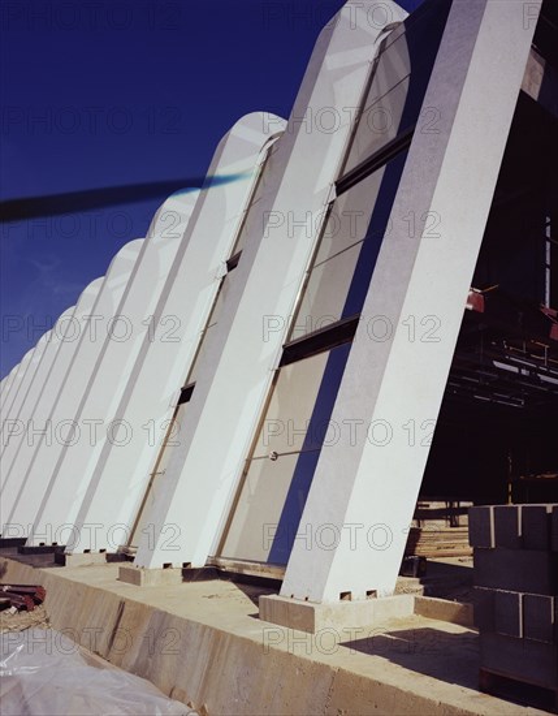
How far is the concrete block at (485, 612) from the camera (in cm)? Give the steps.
Opposite edges: (484, 587), (484, 631)
Actual size ~ 28.0 cm
Size in the image = 631 - 587 = 44 px
Focal length ~ 580 px
Depth = focal length * actual size / size in the image = 580 * 28.0 / 44 = 369.1 cm
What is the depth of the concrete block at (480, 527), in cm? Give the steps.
Opposite edges: (482, 505), (483, 549)
Actual size ~ 28.9 cm
Size in the image = sqrt((483 - 482)**2 + (549 - 505)**2) = 44 px
Depth = focal length * actual size / size in the image = 580 * 28.9 / 44 = 381.0 cm
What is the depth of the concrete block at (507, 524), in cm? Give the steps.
Opposite edges: (507, 505), (508, 548)
Actual size ~ 27.3 cm
Size in the image = sqrt((508 - 507)**2 + (548 - 505)**2) = 43 px
Depth = focal length * actual size / size in the image = 580 * 27.3 / 43 = 368.2 cm
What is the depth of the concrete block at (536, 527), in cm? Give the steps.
Opposite edges: (538, 504), (538, 550)
Actual size ~ 28.0 cm
Size in the image = 550 - 504 = 46 px
Depth = focal length * actual size / size in the image = 580 * 28.0 / 46 = 353.0 cm
